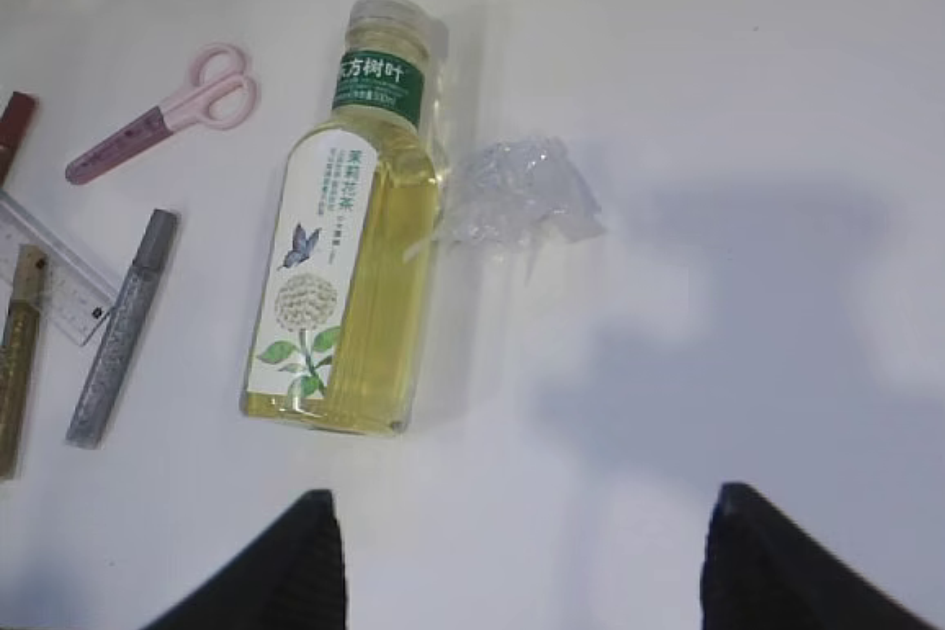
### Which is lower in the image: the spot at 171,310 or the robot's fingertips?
The robot's fingertips.

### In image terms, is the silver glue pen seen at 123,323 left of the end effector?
Yes.

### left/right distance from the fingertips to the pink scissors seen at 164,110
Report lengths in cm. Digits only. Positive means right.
-19.1

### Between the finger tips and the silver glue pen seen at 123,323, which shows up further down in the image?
The finger tips.

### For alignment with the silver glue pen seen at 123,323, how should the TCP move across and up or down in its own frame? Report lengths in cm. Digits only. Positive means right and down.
(-20.1, 9.3)

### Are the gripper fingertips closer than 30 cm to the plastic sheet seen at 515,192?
Yes.

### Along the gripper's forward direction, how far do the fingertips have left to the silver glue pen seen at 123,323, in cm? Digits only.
29.5

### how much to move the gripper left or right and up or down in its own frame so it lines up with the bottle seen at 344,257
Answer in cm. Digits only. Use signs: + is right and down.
(-6.8, 3.4)

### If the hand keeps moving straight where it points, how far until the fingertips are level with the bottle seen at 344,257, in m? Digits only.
0.222

